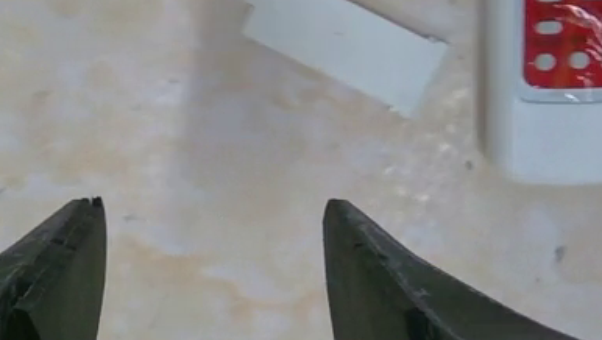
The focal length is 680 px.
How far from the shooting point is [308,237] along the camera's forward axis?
0.236 meters

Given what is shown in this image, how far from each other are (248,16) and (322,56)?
27 mm

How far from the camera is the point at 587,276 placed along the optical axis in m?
0.243

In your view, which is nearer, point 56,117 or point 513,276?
point 56,117

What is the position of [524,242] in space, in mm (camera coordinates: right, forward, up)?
(74, 238, -24)

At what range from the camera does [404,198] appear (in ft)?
0.763

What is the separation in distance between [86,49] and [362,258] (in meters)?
0.142

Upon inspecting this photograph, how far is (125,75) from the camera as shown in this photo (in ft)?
0.714

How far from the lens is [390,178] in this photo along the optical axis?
0.756ft

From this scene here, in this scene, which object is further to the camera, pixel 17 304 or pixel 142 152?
pixel 142 152

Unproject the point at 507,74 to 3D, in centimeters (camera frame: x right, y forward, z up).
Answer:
(6.1, 20.6, 2.9)

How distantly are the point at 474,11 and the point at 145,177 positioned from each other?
12.0 cm

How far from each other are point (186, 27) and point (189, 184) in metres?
0.054

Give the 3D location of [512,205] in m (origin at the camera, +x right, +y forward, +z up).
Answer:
(0.069, 0.234, -0.011)

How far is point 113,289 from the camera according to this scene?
240mm

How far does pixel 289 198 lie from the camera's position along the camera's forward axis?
232 millimetres

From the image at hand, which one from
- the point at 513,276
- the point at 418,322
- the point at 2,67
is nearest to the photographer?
the point at 418,322

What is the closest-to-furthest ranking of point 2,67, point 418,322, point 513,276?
point 418,322
point 2,67
point 513,276

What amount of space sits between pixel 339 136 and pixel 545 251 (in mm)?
80

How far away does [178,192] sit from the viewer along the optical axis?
230 millimetres

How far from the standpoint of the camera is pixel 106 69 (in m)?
0.217

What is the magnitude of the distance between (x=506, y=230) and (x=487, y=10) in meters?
0.074

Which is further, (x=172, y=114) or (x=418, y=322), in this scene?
(x=172, y=114)
